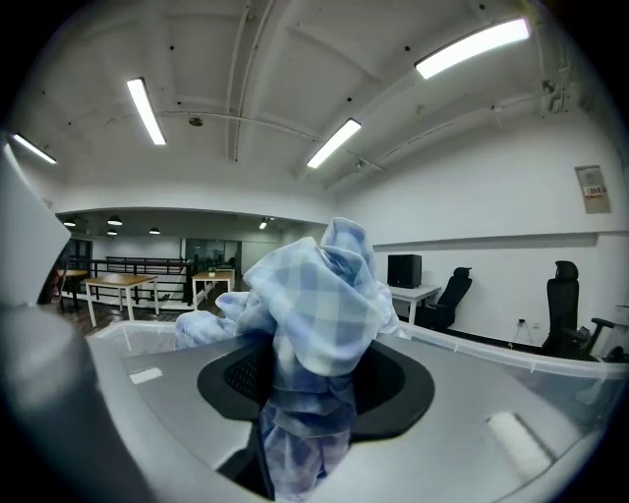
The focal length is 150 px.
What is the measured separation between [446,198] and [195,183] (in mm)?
4719

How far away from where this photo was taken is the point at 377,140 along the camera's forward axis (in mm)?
2209

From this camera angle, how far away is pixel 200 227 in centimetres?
492.0

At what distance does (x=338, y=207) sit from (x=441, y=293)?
3348 millimetres

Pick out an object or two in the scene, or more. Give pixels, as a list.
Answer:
- cloth (320, 305)

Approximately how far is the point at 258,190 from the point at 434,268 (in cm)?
391.2

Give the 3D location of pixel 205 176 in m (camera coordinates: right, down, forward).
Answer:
(-2.382, -1.747, 2.606)

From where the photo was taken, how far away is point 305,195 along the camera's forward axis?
3.778 m

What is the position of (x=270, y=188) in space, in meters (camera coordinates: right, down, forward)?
(-1.057, -1.643, 3.344)

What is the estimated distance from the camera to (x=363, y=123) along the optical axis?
6.128 ft

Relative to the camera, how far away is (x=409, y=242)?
7.898ft

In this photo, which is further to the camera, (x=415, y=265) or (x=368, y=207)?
(x=368, y=207)

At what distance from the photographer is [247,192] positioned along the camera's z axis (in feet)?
10.125

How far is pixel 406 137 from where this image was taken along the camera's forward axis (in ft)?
6.011

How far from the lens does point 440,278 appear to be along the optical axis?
1946mm

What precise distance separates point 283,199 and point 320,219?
113.6 centimetres

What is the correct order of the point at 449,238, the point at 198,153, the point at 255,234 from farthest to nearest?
the point at 255,234, the point at 198,153, the point at 449,238

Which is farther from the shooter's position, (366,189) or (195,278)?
(366,189)
